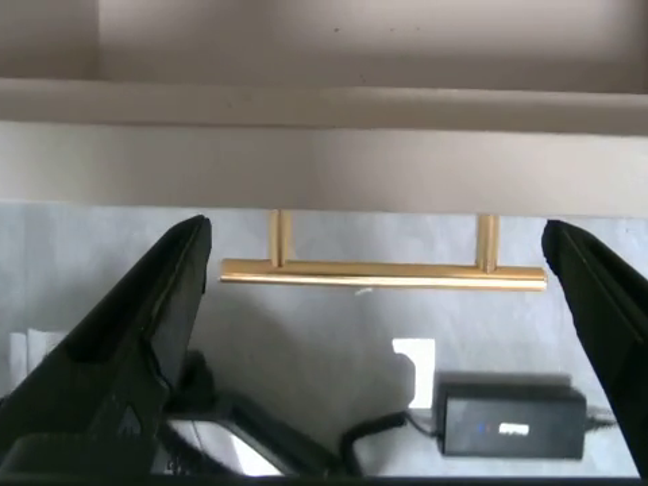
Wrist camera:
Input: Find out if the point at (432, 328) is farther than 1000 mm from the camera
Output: No.
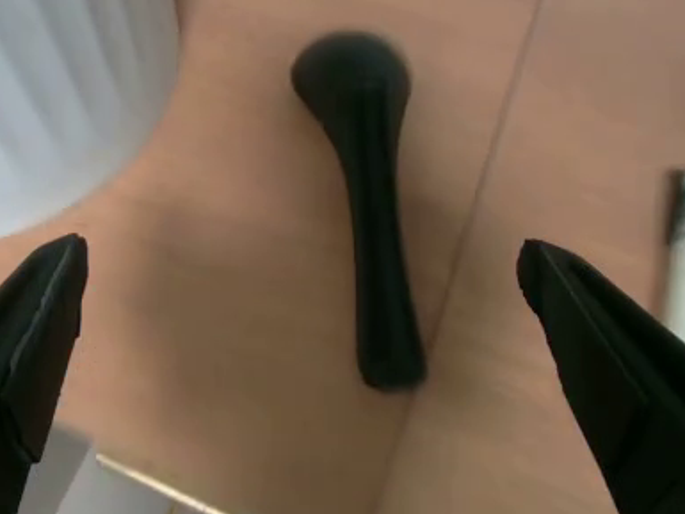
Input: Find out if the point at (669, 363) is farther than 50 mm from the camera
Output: Yes.
